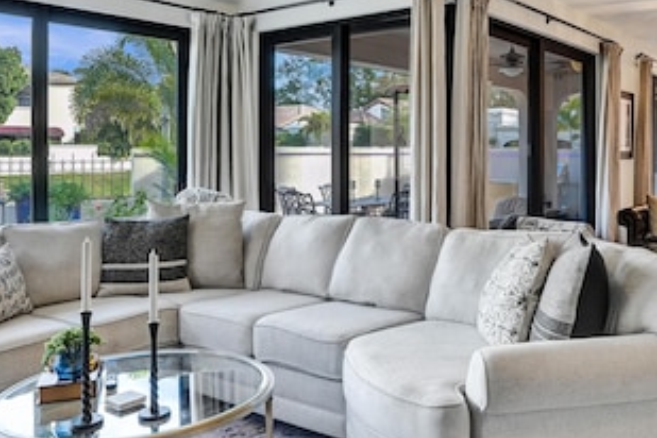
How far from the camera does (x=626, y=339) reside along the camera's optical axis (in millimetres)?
2188

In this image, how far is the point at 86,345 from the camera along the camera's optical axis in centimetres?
242

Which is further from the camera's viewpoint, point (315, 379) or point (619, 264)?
point (315, 379)

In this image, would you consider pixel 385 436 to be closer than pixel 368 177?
Yes

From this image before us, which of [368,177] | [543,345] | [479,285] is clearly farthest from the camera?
[368,177]

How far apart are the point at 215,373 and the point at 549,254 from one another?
4.61 ft

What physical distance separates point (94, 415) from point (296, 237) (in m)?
1.84

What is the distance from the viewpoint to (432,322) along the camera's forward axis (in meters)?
3.21

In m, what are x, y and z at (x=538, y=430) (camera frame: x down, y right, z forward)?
(0.67, 0.68, 2.14)

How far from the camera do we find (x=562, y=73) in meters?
5.83

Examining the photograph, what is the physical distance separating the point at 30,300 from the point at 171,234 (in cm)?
76

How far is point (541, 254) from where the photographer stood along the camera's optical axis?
2576 mm

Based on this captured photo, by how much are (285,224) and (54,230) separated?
1247 mm

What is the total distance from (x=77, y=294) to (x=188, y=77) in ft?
7.78

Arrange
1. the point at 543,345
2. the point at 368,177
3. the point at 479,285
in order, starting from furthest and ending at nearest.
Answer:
the point at 368,177 > the point at 479,285 > the point at 543,345

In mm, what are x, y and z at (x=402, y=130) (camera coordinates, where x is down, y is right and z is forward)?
(-678, 582, 5096)

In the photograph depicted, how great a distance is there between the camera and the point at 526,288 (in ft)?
8.29

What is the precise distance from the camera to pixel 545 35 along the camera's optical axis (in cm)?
530

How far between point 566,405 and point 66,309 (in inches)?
106

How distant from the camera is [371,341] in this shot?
9.51 ft

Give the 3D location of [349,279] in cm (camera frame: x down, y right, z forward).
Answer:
(32, 13, 369)

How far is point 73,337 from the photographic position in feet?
8.67

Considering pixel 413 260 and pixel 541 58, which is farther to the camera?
pixel 541 58
